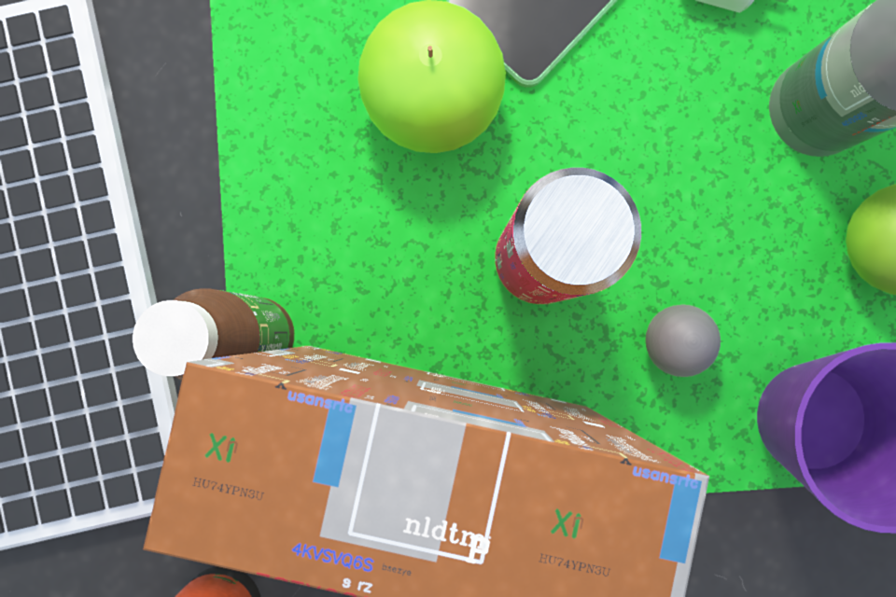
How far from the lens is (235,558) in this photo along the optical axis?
237 mm

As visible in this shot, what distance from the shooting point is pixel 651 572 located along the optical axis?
23.7cm

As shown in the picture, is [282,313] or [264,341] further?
[282,313]

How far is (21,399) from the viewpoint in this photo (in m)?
0.434

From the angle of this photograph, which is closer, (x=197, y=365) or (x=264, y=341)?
(x=197, y=365)

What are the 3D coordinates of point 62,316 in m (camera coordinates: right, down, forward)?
(-0.215, 0.010, 0.436)

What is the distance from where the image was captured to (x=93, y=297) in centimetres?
43.6

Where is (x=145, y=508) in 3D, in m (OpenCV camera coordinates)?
(-0.168, 0.117, 0.435)

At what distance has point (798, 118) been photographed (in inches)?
16.78

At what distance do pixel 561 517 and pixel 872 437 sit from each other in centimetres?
28.5

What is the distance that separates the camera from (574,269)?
0.318 metres

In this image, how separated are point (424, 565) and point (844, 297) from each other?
33.0cm

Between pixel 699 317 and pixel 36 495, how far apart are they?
0.374 meters

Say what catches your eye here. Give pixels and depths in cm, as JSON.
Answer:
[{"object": "box", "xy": [415, 484], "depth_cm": 23.8}, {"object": "cup", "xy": [838, 431], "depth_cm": 44.5}]

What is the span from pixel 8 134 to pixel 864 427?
51.1 centimetres

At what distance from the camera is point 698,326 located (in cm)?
41.4

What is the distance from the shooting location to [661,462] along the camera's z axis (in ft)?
0.814

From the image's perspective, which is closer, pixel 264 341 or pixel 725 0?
pixel 264 341
